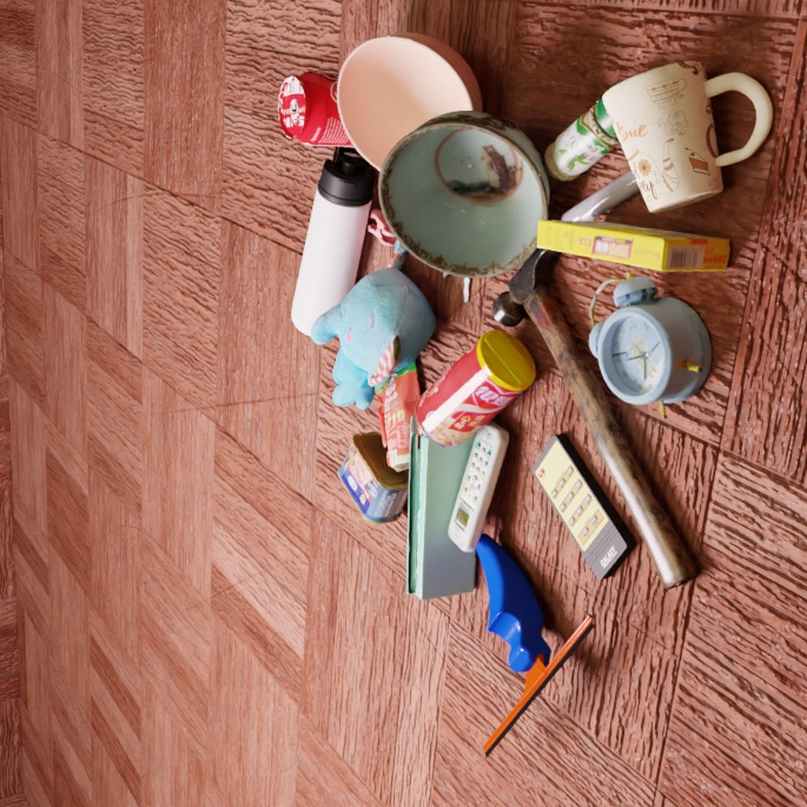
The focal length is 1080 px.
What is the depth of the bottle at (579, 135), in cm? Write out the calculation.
Edges: (550, 173), (610, 119)
Real span across the line of sight ≈ 7.0 cm
Span in the image = sqrt((610 - 550)^2 + (173 - 119)^2) = 81 px
Distance = focal length * real span / span in the image = 1080 * 7.0 / 81 = 93.3 cm
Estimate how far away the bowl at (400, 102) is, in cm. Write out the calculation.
Edges: (346, 134), (467, 63)
Real span across the line of sight ≈ 14.1 cm
Span in the image = sqrt((467 - 346)^2 + (134 - 63)^2) = 140 px
Distance = focal length * real span / span in the image = 1080 * 14.1 / 140 = 108.8 cm
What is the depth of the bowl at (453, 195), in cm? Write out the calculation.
Edges: (377, 194), (549, 194)
Real span across the line of sight ≈ 16.1 cm
Span in the image = 549 - 377 = 172 px
Distance = focal length * real span / span in the image = 1080 * 16.1 / 172 = 101.1 cm
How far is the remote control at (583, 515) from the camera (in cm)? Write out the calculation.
Edges: (546, 445), (619, 563)
Real span across the line of sight ≈ 13.1 cm
Span in the image = sqrt((619 - 546)^2 + (563 - 445)^2) = 139 px
Distance = focal length * real span / span in the image = 1080 * 13.1 / 139 = 101.8 cm
